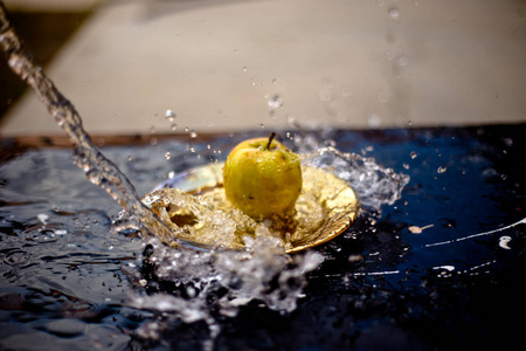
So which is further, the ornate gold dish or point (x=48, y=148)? point (x=48, y=148)
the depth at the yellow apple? 65.2 cm
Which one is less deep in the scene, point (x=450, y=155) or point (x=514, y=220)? point (x=514, y=220)
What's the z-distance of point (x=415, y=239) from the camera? 65.6 cm
